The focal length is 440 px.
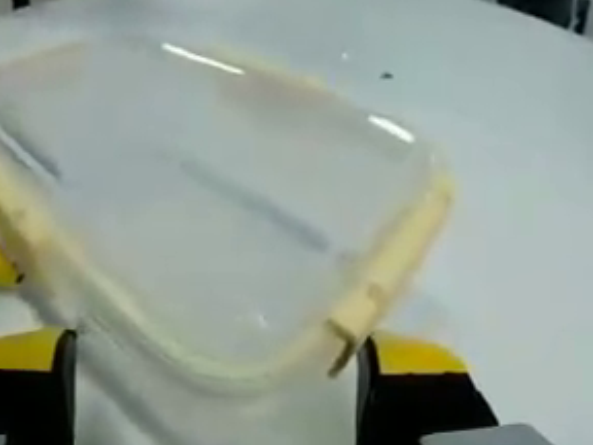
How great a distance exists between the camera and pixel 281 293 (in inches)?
6.46

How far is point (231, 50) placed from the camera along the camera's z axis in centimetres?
37.4

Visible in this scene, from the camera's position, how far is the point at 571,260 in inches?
8.14

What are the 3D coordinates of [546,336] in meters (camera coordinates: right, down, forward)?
(0.113, 0.054, 0.169)

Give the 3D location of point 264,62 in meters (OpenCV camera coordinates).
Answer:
(-0.025, -0.137, 0.360)

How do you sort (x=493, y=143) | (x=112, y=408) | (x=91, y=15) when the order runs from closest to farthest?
(x=112, y=408) < (x=493, y=143) < (x=91, y=15)

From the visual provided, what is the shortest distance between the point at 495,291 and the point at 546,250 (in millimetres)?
52

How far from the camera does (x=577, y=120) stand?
350 millimetres

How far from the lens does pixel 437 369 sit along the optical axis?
9.6cm

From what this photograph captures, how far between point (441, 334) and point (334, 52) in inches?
12.18

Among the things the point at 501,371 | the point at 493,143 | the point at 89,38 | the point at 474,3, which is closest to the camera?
the point at 501,371

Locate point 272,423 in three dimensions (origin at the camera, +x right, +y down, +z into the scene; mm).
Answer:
(-5, 66, 134)

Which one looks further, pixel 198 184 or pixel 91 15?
pixel 91 15

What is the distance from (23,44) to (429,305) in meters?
0.441

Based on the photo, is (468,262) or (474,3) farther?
(474,3)

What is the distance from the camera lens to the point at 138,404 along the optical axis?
5.15 inches

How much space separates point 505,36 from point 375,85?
35.1cm

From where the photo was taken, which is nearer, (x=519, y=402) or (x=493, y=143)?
(x=519, y=402)

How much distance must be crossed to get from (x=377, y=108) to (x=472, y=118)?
0.079 metres

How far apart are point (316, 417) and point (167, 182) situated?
0.412ft

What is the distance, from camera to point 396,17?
54.0 cm

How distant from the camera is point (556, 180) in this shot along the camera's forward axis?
0.265 metres

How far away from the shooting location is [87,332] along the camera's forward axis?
0.481ft
